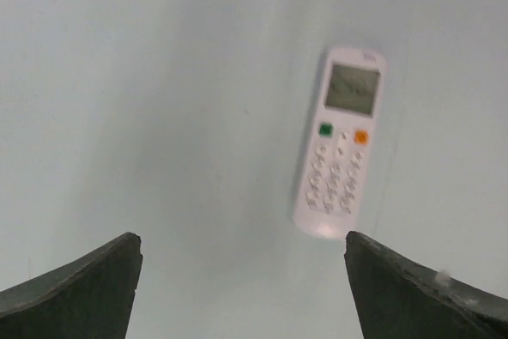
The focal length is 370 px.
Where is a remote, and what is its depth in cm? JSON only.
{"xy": [335, 160], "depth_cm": 29.1}
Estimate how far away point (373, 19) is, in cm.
29.9
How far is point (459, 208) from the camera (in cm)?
28.2
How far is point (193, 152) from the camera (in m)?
0.303
